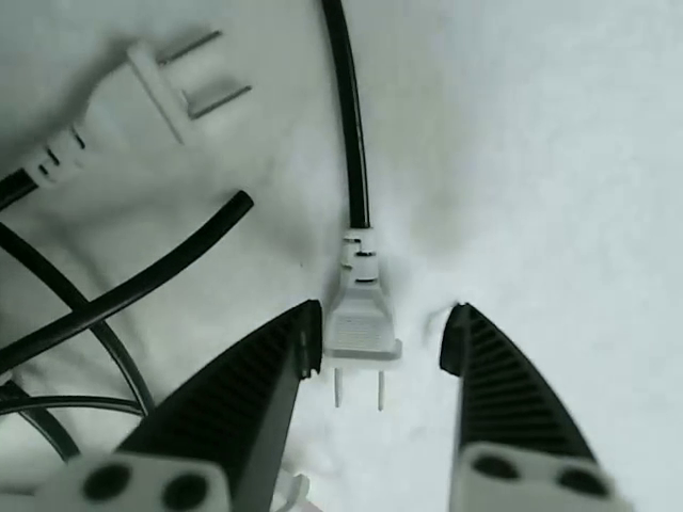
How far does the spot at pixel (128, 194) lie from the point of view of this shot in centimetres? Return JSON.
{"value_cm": 12}

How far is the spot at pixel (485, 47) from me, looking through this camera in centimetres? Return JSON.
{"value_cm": 12}

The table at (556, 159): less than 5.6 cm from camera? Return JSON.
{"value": false}

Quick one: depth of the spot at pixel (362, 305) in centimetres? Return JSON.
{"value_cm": 13}

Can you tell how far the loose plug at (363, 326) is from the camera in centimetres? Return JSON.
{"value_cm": 13}

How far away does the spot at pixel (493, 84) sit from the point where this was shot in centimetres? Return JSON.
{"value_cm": 12}

